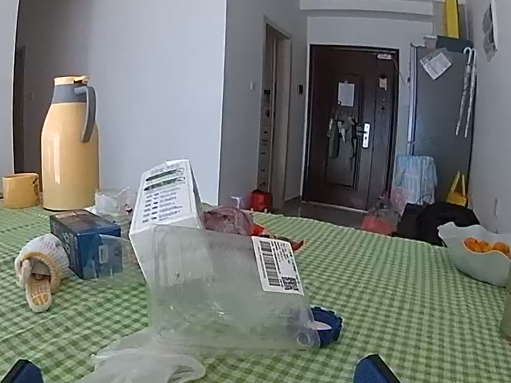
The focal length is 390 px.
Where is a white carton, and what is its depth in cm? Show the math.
Location: (168, 198)
Opposite edges: (129, 231), (200, 209)
Size in the image = √((200 - 129)² + (231 - 209)²) = 74 px
True size ≈ 7.4 cm
Distance from the camera = focal length × true size / size in the image = 390 × 7.4 / 74 = 39.0 cm
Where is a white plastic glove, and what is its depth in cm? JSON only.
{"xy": [130, 378], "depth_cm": 25.4}
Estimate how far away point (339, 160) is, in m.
4.643
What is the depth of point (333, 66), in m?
4.337
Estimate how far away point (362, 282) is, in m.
0.486
